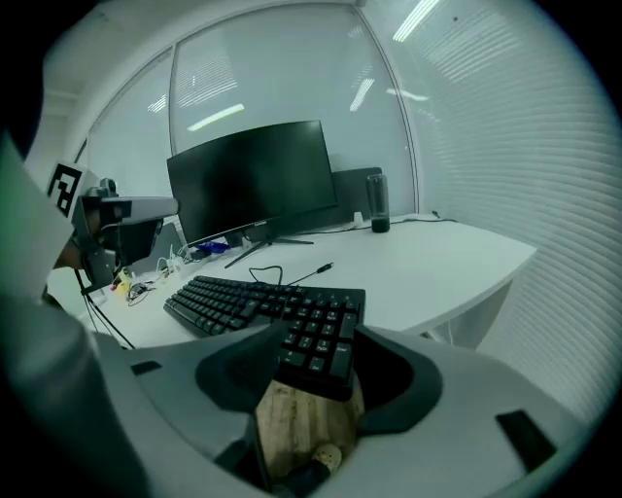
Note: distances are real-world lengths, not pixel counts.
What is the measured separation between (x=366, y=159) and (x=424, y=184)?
1.075 feet

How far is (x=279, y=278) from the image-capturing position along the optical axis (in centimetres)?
33.7

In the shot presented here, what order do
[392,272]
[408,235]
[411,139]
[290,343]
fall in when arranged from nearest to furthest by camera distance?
[290,343]
[392,272]
[408,235]
[411,139]

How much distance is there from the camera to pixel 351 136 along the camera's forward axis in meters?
0.587

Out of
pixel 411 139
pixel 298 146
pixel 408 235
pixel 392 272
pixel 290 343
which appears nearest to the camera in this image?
pixel 290 343

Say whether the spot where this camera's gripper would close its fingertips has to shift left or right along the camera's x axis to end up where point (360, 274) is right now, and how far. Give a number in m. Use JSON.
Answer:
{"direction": "right", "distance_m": 0.100}

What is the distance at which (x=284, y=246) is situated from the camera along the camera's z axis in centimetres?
56.3

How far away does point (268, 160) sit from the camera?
1.529 feet

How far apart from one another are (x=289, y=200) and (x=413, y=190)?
0.668 meters

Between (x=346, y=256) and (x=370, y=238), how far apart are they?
141 millimetres

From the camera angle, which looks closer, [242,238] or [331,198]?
[331,198]

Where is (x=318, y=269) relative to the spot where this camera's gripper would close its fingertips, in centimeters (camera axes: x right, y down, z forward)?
(1.8, -1.0, 22.1)

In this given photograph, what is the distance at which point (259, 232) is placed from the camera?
65.3 centimetres

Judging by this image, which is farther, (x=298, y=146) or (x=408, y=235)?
(x=298, y=146)

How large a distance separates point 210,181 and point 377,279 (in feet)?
1.968

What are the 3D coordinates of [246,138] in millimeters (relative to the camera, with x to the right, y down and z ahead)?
(-241, -404, 425)

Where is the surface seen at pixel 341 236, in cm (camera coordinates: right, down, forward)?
(10.4, -5.2, 53.4)

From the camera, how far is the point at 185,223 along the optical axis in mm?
445

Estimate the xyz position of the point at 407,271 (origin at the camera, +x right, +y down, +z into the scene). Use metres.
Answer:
(0.182, 0.040, 0.254)

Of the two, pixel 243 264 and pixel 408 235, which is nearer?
pixel 408 235

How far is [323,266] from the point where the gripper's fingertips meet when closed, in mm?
250

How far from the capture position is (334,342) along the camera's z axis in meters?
0.128

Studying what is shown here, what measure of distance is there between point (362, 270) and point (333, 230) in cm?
36.1

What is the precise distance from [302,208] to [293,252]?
0.573ft

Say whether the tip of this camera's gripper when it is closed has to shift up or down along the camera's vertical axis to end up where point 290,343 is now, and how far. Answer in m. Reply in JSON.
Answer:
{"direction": "down", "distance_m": 0.048}

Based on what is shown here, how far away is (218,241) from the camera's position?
645mm

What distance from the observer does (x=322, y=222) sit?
2.189ft
